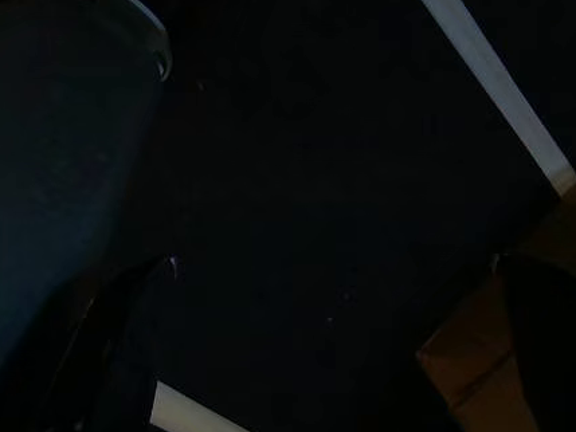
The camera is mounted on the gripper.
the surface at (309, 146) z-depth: 36.6 centimetres
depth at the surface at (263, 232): 38.7 centimetres
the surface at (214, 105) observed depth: 34.4 centimetres
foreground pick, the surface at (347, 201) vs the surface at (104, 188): The surface at (104, 188)
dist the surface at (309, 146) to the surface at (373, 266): 11.1 centimetres
